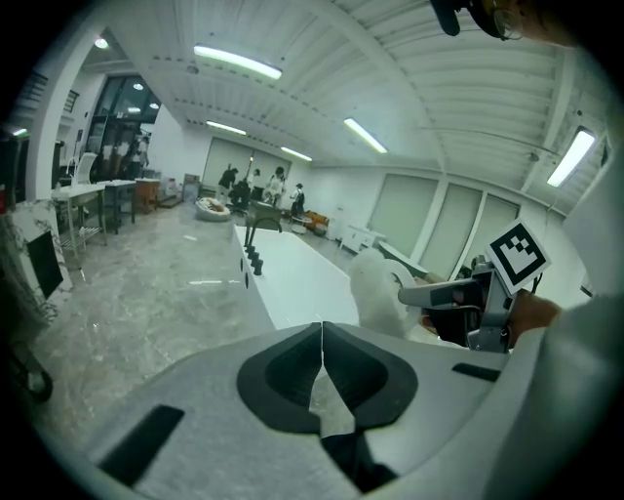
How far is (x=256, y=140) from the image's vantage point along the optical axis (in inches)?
184.55

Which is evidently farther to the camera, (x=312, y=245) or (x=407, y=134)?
(x=312, y=245)

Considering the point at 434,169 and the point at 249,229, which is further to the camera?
the point at 434,169

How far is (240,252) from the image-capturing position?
1107mm

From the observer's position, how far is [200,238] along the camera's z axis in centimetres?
209.1

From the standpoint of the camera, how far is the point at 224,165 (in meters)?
4.585

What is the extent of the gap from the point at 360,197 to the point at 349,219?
0.764 m

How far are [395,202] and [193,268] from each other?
4440mm

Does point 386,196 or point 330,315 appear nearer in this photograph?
point 330,315

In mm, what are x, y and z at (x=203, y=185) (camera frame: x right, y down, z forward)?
(-4246, -2449, 4459)

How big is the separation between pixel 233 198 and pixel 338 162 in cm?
379.4

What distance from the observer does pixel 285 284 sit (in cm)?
80.1

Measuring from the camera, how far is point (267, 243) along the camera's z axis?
4.298 ft

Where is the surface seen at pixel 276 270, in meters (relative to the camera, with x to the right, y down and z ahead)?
(-0.260, 0.126, 0.924)

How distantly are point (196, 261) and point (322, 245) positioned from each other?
117.56 inches

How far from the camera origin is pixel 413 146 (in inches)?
93.06

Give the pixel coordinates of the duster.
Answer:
[378,289]

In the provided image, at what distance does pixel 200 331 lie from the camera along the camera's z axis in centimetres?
81.7
